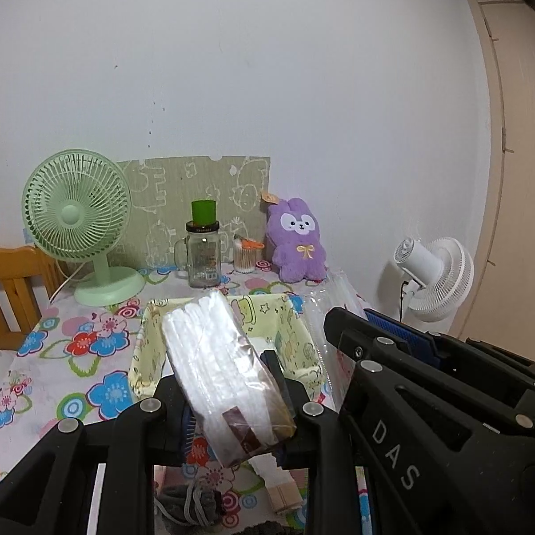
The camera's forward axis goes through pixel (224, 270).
Tell me the coordinates of the white tissue pack in the camera's frame of reference, where the axes are x forward, y left, z up, in mm. (76, 1, -26)
Report x, y, z in mm for the green desk fan, relative to the camera, with axes x forward, y left, z up. (414, 257, 105)
Give the position of the purple plush rabbit in the camera frame (x forward, y left, z up), in mm. (621, -156, 96)
